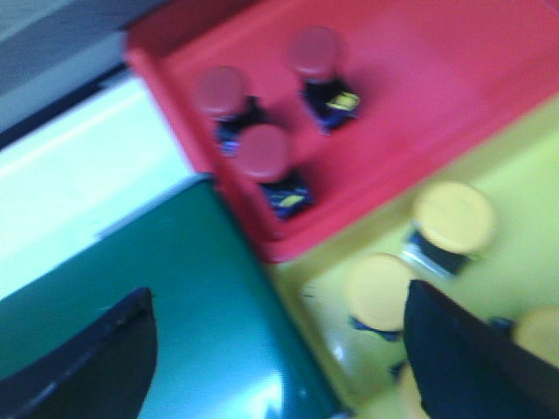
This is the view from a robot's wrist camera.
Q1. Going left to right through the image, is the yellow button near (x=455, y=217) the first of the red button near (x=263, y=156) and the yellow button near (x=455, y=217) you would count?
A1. no

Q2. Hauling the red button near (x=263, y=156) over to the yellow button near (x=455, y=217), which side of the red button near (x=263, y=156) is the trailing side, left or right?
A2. left

